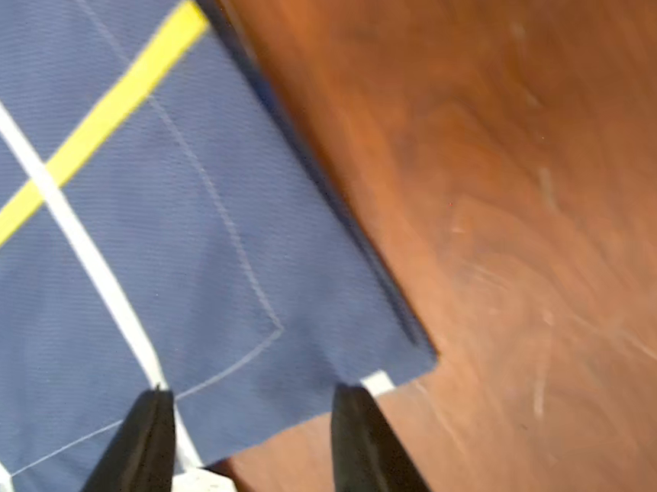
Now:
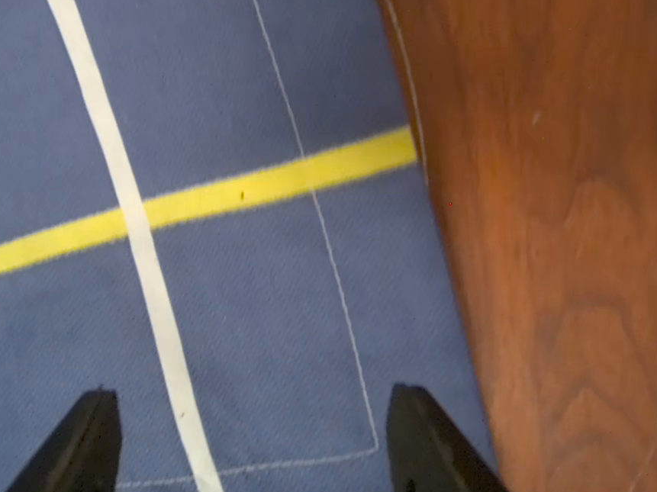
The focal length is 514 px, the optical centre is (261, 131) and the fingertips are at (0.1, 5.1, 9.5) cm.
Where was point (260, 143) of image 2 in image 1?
[98, 71]
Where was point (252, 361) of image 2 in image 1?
[169, 276]
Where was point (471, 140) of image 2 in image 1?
out of view
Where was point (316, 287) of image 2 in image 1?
[186, 183]
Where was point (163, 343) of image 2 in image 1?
[101, 284]
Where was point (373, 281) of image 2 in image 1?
[225, 158]
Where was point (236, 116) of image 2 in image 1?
[74, 55]
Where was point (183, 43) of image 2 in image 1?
[17, 12]
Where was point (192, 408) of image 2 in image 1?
[141, 336]
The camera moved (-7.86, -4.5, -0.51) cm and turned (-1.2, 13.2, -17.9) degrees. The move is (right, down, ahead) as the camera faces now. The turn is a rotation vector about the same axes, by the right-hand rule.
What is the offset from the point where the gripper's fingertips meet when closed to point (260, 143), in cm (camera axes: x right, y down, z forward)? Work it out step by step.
Match in image 1: (98, 71)
Lens distortion: small
Without the rotation = (98, 71) rotated by (1.2, -13.2, 17.9) degrees = (-12, -19)
Disparity in x = -12 − 260 = -272 px
Pixels from centre = -12 − 261 = -273 px
Depth = (focal length × move right − pixels from centre × move ahead) / disparity = (514 × (-7.86) − (-273) × (-0.51)) / (-272) = (-4040.04 − 139.23) / (-272) = -4179.27 / (-272) = 15.4 cm
Right of the camera = (x − centre x) × depth / focal length = (260 − 261) × 15.4 / 514 = 0.0 cm
Down from the camera = (y − centre y) × depth / focal length = (143 − 131) × 15.4 / 514 = 0.4 cm
Offset = (right, down, depth) − fingertips = (0.0, 0.4, 15.4) − (0.1, 5.1, 9.5) = (-0.1, -4.7, 5.9) cm
Between the fingers? no
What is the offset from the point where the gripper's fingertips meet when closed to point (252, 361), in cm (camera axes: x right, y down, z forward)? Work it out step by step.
Match in image 1: (169, 276)
Lens distortion: small
Without the rotation = (169, 276) rotated by (1.2, -13.2, 17.9) degrees = (-1, 219)
Disparity in x = -1 − 252 = -253 px
Pixels from centre = -1 − 261 = -262 px
Depth = (focal length × move right − pixels from centre × move ahead) / disparity = (514 × (-7.86) − (-262) × (-0.51)) / (-253) = (-4040.04 − 133.62) / (-253) = -4173.66 / (-253) = 16.5 cm
Right of the camera ≈ -0.3 cm
Down from the camera ≈ 6.9 cm
Offset = (right, down, depth) − fingertips = (-0.3, 6.9, 16.5) − (0.1, 5.1, 9.5) = (-0.4, 1.8, 7.0) cm
Between the fingers? no
